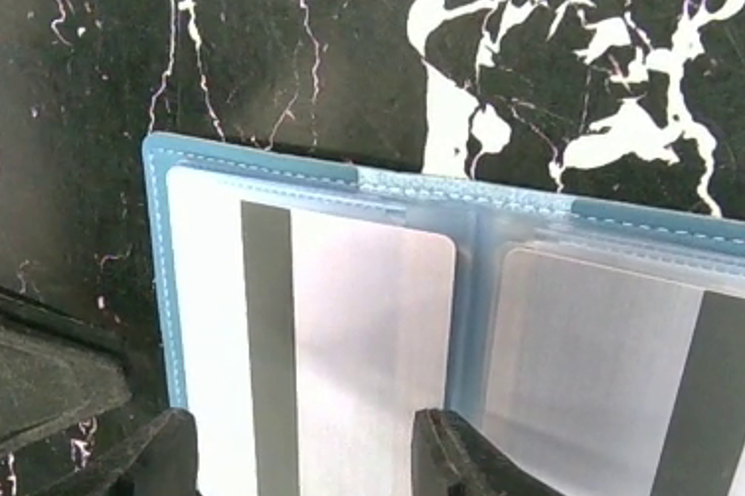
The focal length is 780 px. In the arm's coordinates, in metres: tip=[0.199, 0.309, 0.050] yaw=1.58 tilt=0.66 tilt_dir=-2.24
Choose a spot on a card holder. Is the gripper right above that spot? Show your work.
Card holder: pixel (696, 376)
Going straight down, the gripper lands at: (376, 356)
Gap right in the image: about 0.064 m
Gap up in the image: about 0.012 m, after correcting for the viewing angle (in raw pixels, the point is below the landing spot)
Image right, in the arm's axes = (cos(yaw), sin(yaw)) = (cos(1.58), sin(1.58)) = (-0.009, 1.000)
Image up, in the arm's axes = (-sin(yaw), cos(yaw)) = (-1.000, -0.009)
Move = gap right * image right + gap up * image up = 0.064 * (-0.009, 1.000) + 0.012 * (-1.000, -0.009) = (-0.013, 0.064) m
New position = tip + move = (0.199, 0.309) + (-0.013, 0.064) = (0.186, 0.373) m
Length of the move = sqrt((-0.013)^2 + 0.064^2) = 0.065 m
Lined up (within 0.02 m)? 0.065 >= 0.02, so no
